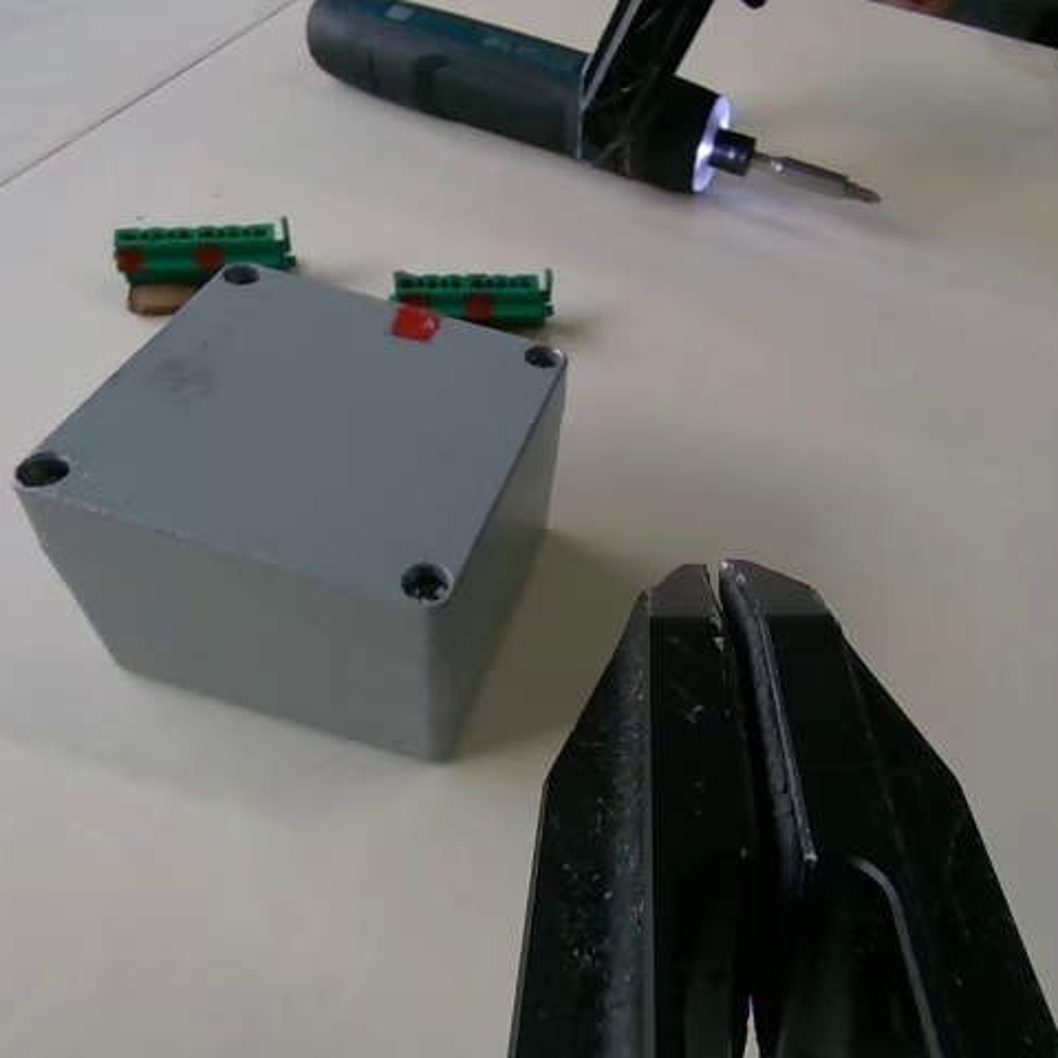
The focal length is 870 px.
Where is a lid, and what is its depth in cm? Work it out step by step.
Pixel: (289, 430)
Edge pixels: (121, 368), (505, 484)
Apparent size = sqrt((505 - 121)**2 + (484 - 368)**2) = 401 px
True size ~ 7.6 cm
Depth = focal length * true size / apparent size = 870 * 7.6 / 401 = 16.5 cm
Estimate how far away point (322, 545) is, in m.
0.140
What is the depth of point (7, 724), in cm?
16.8
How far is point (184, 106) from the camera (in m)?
0.328
